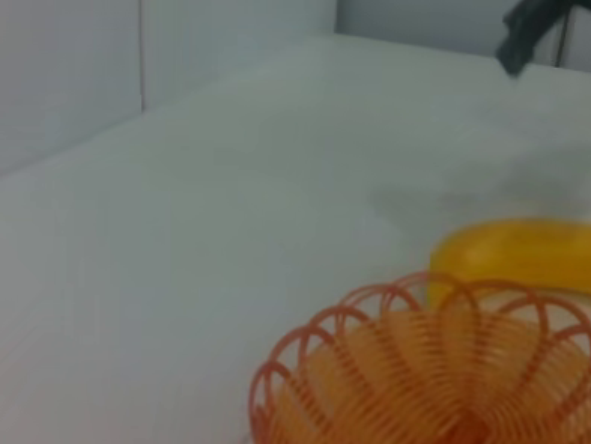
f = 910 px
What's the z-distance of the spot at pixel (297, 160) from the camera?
About 28.0 inches from the camera.

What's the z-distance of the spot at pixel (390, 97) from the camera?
About 33.8 inches from the camera.

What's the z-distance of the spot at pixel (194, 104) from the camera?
About 32.1 inches from the camera.

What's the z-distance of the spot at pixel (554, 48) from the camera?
About 38.6 inches from the camera.

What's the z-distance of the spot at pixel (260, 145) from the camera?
About 28.9 inches from the camera.

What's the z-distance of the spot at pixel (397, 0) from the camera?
About 40.4 inches from the camera.

